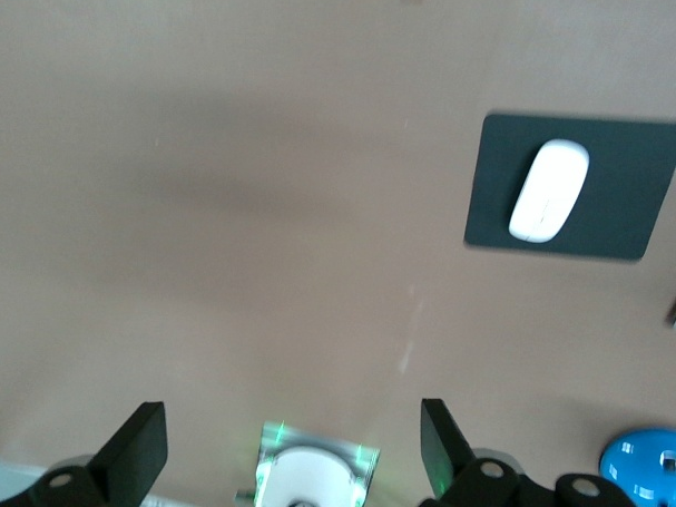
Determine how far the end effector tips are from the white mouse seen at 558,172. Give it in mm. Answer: 425
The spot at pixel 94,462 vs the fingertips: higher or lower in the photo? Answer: lower
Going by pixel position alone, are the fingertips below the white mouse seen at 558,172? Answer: yes
